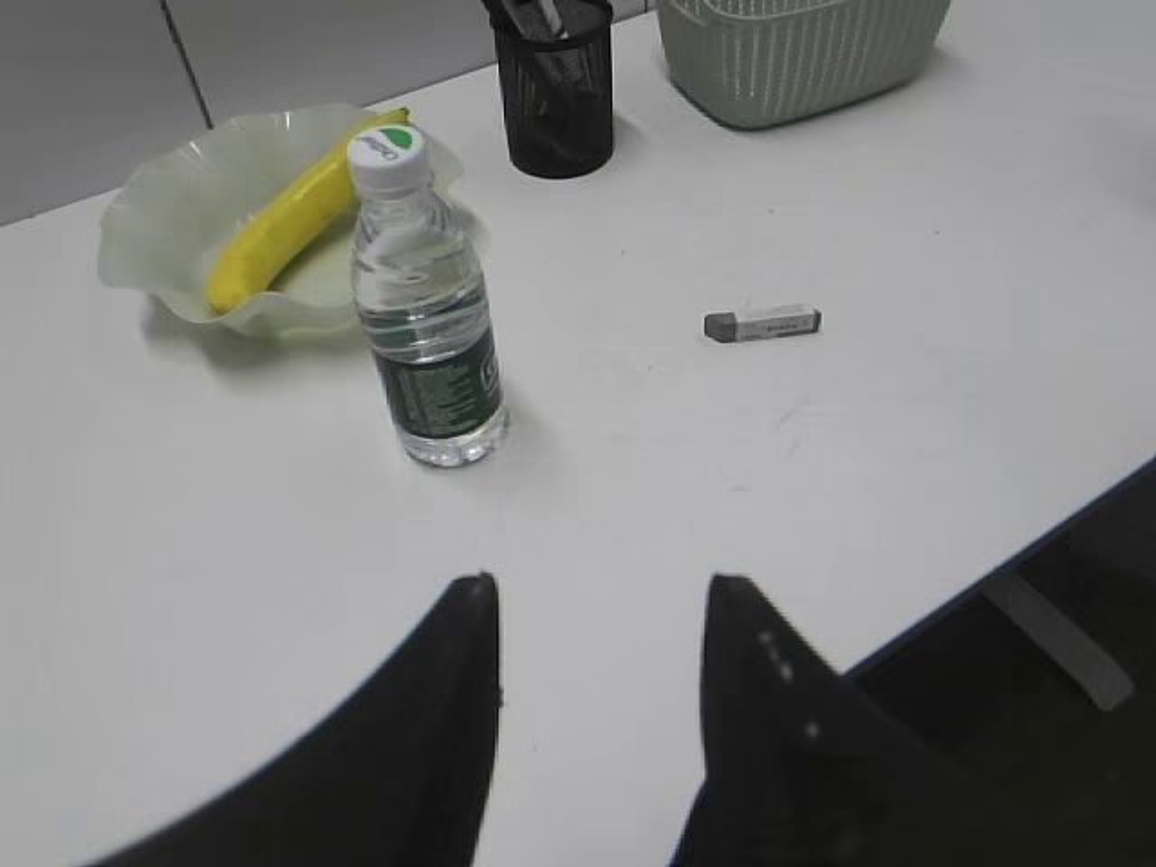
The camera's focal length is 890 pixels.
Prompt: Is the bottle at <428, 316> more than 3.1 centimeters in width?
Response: Yes

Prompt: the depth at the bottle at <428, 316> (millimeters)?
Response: 380

